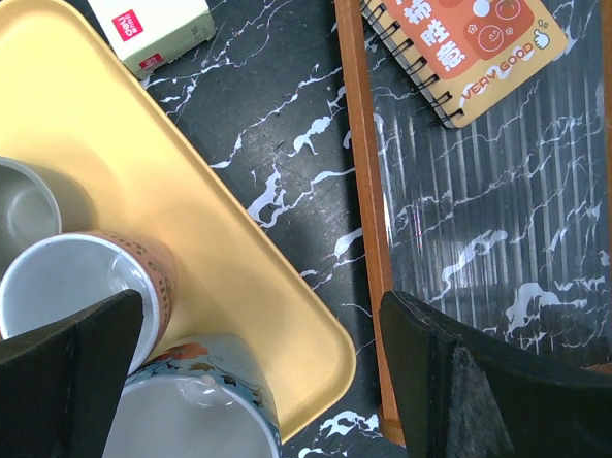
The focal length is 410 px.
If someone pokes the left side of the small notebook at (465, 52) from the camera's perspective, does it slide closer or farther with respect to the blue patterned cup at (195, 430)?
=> Farther
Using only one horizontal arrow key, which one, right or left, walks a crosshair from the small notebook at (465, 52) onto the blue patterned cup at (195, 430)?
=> Left
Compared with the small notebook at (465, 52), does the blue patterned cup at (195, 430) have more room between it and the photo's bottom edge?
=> No
